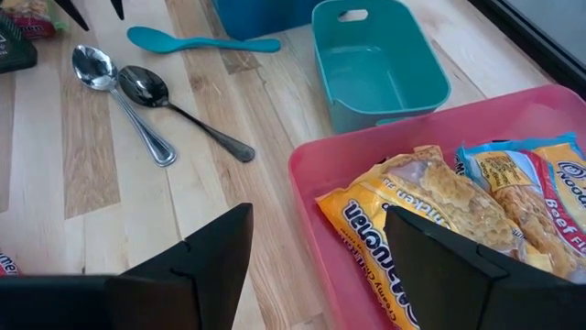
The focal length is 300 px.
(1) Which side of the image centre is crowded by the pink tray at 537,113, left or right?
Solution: right
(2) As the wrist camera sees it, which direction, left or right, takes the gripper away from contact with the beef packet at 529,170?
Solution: left
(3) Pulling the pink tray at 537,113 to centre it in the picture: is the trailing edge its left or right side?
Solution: right
